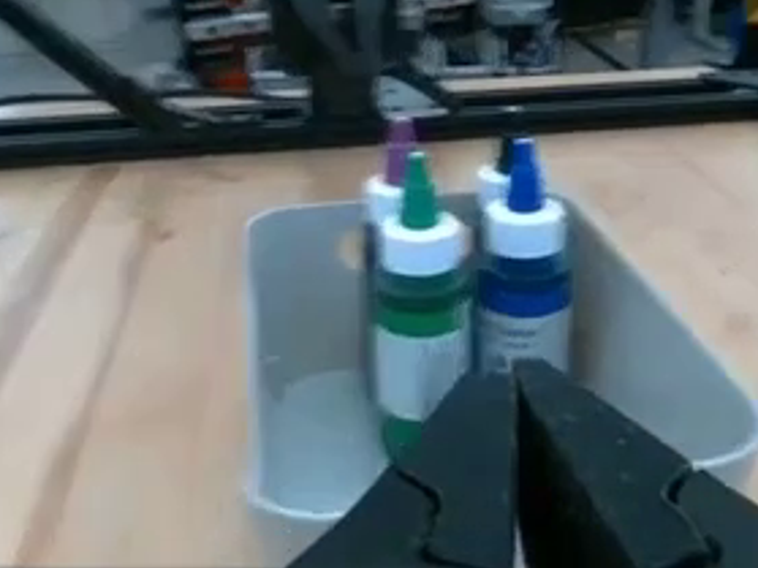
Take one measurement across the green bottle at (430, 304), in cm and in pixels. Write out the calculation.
True size ~ 3.3 cm
Opposite edges: (376, 303), (468, 306)
Apparent size = sqrt((468 - 376)**2 + (306 - 303)**2) = 92 px
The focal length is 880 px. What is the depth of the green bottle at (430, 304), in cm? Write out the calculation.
Distance = focal length * true size / apparent size = 880 * 3.3 / 92 = 31.6 cm
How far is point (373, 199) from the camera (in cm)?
33.7
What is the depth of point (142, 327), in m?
0.444
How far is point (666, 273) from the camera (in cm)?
48.3
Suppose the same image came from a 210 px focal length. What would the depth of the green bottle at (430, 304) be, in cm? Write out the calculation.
Distance = focal length * true size / apparent size = 210 * 3.3 / 92 = 7.5 cm
